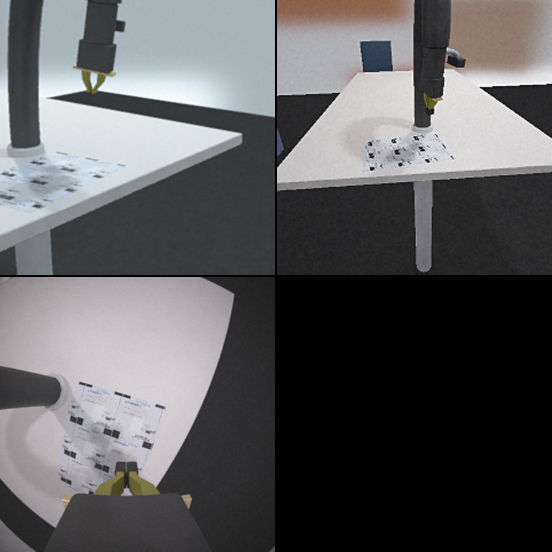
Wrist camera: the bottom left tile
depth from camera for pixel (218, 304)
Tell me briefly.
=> Its depth is about 25.1 cm.
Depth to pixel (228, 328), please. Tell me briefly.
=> 105.5 cm, roughly.
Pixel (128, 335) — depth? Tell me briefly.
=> Around 28.3 cm.
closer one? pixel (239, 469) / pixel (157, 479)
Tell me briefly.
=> pixel (157, 479)
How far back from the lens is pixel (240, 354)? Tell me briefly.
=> It's roughly 106.9 cm from the lens.
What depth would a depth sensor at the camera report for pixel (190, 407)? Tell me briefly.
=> About 28.2 cm from the camera.
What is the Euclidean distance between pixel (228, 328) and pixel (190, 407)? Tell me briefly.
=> That's roughly 142.6 cm.
